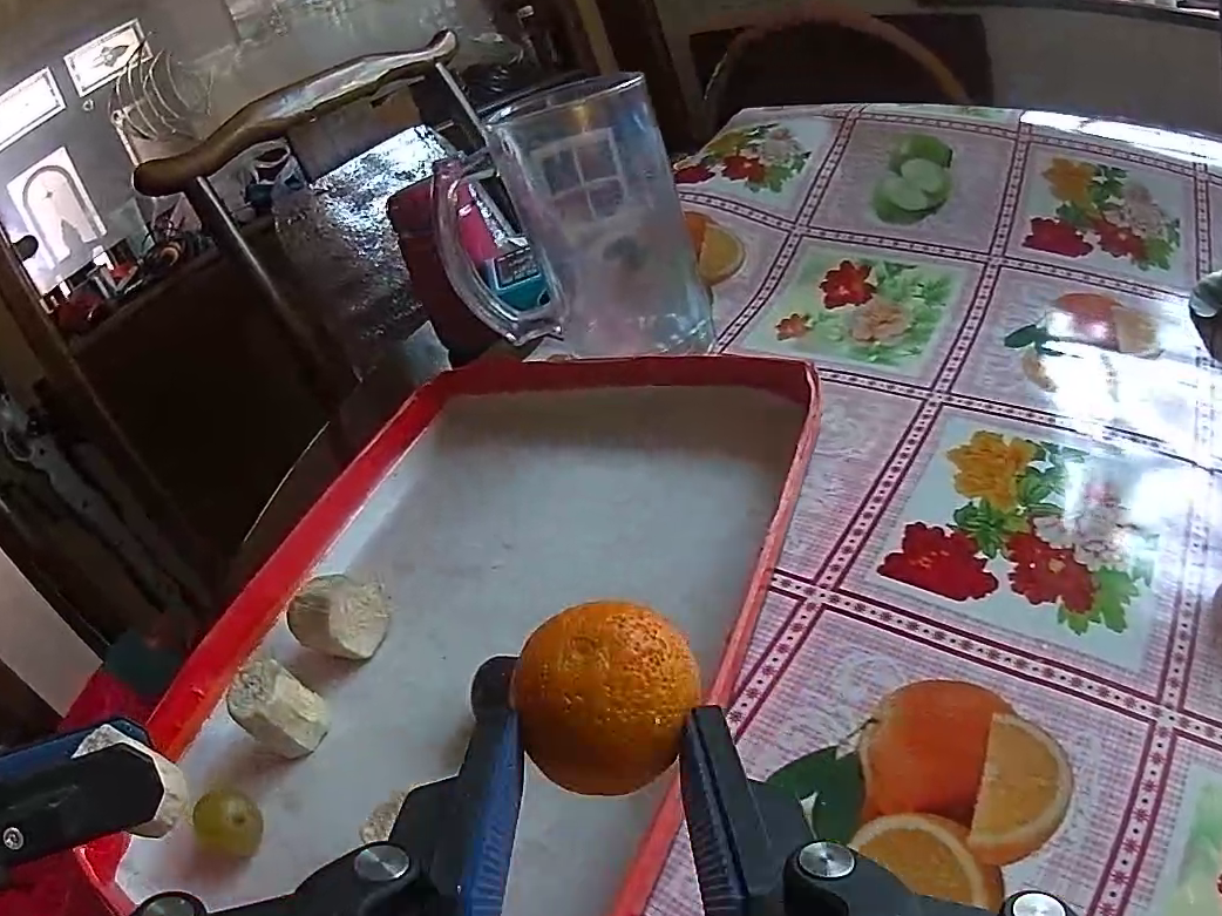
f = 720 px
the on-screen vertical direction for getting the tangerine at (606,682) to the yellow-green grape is down
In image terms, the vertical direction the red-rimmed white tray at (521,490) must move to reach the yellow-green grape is down.
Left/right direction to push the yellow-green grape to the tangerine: right.
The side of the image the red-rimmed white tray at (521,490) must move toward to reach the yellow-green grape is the left.
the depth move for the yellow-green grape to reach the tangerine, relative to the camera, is closer
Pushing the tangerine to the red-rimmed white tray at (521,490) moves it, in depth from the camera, farther
